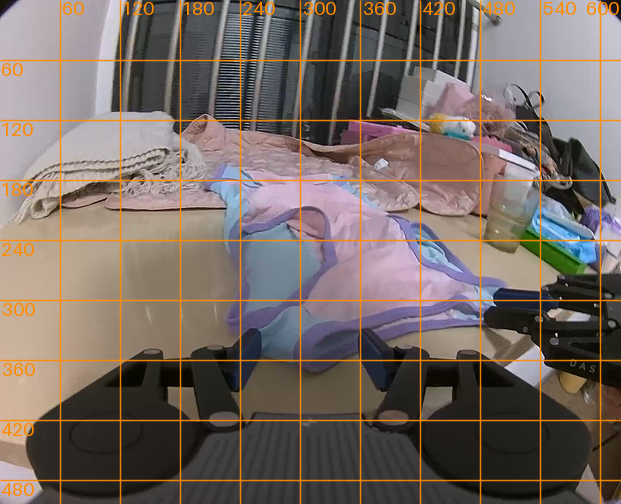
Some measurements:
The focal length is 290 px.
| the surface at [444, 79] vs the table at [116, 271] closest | table at [116, 271] |
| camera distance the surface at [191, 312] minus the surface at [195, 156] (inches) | -9.3 |
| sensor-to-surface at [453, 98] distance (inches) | 25.7 |
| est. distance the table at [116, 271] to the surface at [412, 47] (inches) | 44.9 |
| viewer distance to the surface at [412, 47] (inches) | 31.8 |
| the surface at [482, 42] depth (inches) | 34.0 |
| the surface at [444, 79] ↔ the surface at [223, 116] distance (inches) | 28.1 |
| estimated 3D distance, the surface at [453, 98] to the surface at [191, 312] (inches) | 33.0 |
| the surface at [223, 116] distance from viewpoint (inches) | 31.1 |
